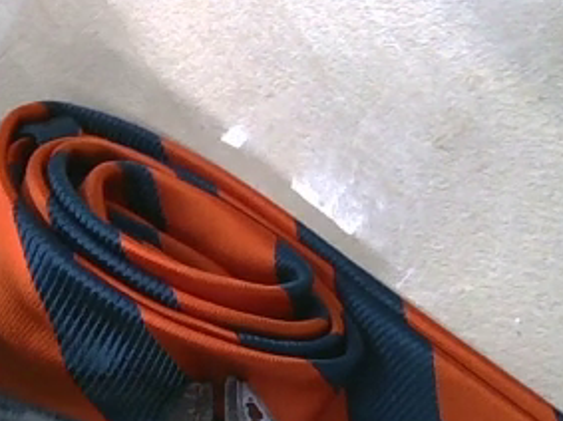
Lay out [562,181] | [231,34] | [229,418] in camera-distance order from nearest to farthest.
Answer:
[229,418], [562,181], [231,34]

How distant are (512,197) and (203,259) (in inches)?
2.38

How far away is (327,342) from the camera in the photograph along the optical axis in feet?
0.474

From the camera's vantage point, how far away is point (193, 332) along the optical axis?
13.2 cm

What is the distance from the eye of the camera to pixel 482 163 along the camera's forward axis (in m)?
0.156

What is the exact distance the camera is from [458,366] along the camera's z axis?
15.5 cm

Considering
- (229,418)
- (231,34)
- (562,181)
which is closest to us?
(229,418)

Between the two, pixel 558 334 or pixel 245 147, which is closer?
pixel 558 334

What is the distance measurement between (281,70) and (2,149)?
6.0cm

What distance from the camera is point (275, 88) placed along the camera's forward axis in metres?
0.170

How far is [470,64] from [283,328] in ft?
0.203

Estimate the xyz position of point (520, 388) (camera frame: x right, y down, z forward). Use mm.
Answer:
(47, 35, 155)

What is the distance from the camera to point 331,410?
157 millimetres

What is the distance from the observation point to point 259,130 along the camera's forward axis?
0.172m

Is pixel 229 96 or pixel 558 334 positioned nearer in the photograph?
pixel 558 334

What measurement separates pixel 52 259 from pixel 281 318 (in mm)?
43

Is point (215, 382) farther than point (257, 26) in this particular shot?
No

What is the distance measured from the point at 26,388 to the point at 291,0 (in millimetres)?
94

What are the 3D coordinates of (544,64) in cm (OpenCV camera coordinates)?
(4.8, -2.6, 15.1)

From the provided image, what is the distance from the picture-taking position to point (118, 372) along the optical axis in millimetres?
132

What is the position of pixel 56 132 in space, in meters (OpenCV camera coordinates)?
(-0.044, -0.015, 0.154)

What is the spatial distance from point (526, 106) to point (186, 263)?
7.0 centimetres

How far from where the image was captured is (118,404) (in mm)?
133
